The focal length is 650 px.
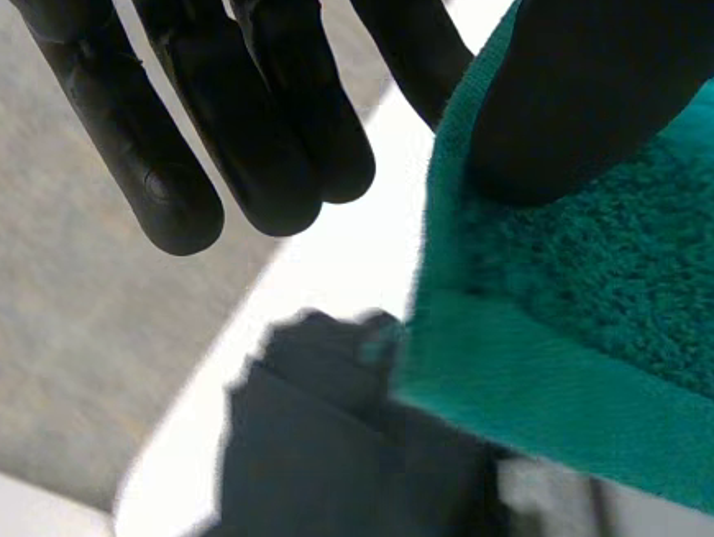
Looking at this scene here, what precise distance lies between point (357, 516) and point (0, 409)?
1.450 ft

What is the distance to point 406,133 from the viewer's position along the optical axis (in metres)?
0.609

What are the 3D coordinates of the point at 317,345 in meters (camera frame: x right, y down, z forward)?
(-0.022, 0.044, 0.370)

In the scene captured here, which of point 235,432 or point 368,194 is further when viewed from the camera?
point 368,194

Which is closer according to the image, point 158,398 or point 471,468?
point 471,468

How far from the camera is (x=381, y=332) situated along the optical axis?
1.191 feet

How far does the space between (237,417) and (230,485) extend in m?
0.037

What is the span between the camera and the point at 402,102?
65.4 centimetres

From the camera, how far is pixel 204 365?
66.7 centimetres

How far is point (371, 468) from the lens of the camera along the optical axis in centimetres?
31.6

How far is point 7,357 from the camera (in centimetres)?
59.3

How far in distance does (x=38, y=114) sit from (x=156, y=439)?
333mm

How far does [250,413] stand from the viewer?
36.7 cm

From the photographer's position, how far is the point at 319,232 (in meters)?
0.638

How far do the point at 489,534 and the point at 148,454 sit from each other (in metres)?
0.464

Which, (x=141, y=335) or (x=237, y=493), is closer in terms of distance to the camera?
(x=237, y=493)

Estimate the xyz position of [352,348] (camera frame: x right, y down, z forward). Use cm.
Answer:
(-0.3, 4.4, 36.1)

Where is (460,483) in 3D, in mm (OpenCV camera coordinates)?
(45, 94, 285)

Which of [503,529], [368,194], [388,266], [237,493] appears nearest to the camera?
[503,529]

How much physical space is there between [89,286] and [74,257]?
0.032 m

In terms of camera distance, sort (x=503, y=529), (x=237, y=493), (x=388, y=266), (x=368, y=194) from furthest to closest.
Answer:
(x=368, y=194) → (x=388, y=266) → (x=237, y=493) → (x=503, y=529)

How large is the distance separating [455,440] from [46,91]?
18.60 inches

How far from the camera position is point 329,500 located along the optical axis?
32.3 cm
